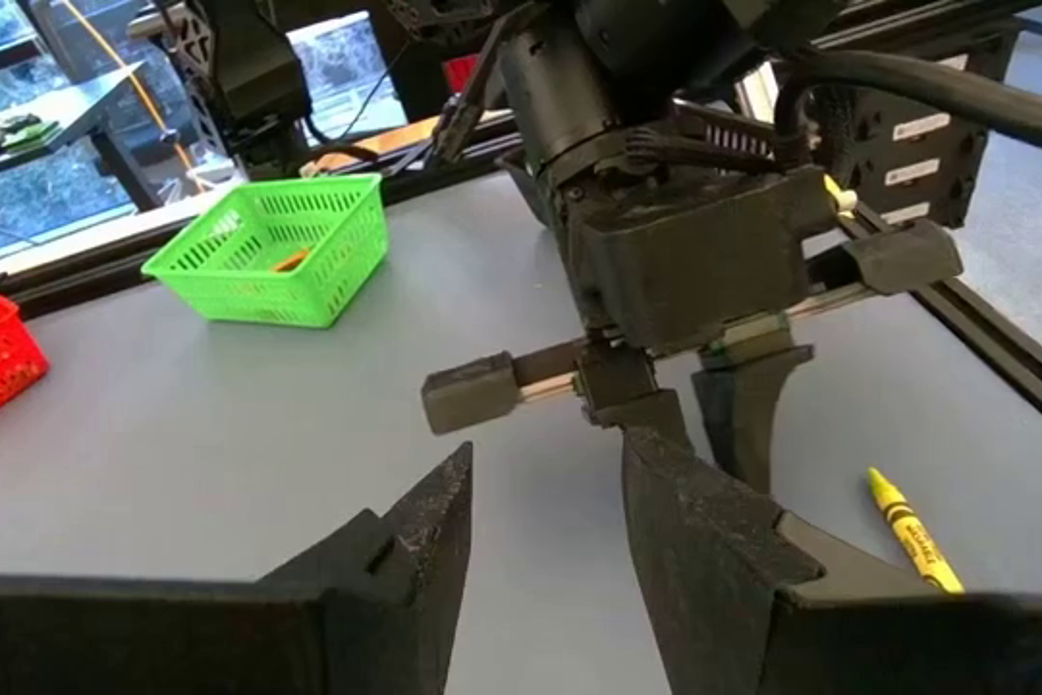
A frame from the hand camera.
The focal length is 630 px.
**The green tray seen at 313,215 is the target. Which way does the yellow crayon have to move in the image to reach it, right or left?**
left

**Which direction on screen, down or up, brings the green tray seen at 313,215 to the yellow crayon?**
down

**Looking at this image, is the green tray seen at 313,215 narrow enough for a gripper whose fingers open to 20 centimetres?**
yep

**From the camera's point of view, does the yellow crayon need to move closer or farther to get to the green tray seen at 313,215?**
farther

